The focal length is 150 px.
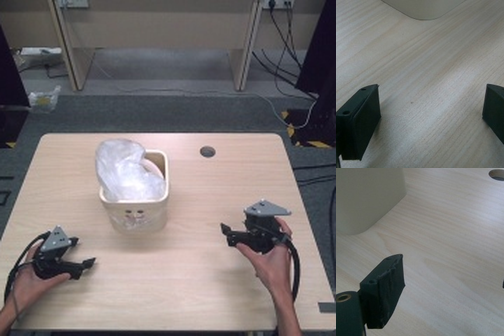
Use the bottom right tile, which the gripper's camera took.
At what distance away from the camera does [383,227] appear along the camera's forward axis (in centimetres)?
24.4

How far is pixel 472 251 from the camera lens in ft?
0.657

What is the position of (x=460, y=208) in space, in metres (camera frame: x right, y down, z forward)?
(0.069, -0.075, 0.253)

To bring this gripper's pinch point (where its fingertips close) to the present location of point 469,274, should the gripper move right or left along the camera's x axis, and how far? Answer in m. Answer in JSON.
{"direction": "right", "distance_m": 0.037}

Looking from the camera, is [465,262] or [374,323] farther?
[465,262]

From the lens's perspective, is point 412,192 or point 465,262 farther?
point 412,192

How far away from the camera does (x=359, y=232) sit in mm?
240

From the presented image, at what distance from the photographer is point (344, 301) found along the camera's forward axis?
0.214 feet

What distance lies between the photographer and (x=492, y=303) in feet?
0.521

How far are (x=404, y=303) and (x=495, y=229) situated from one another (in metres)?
0.166

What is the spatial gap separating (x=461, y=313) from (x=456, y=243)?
0.311 feet

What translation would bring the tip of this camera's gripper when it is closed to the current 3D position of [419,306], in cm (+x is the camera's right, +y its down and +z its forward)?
(-2.4, 5.3, 5.7)

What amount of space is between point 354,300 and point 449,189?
0.273 meters

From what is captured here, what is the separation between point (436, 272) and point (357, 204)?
0.137m

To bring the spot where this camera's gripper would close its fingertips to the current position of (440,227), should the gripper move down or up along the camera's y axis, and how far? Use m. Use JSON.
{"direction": "up", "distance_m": 0.044}

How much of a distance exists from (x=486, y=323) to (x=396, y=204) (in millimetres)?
228

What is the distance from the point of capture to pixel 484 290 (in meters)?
0.168

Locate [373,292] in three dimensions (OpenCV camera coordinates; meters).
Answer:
(-0.020, 0.018, 0.069)

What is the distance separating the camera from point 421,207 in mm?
263

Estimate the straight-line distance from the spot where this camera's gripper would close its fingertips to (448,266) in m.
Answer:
0.083

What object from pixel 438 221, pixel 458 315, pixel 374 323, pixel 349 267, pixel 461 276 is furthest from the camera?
pixel 438 221

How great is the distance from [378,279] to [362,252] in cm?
16.3

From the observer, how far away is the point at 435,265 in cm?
19.4

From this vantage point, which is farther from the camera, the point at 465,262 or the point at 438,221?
the point at 438,221

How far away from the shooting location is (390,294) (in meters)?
0.080

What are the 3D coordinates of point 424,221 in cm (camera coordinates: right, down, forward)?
(0.8, -4.8, 24.3)

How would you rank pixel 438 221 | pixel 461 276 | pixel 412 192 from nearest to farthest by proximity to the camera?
pixel 461 276
pixel 438 221
pixel 412 192
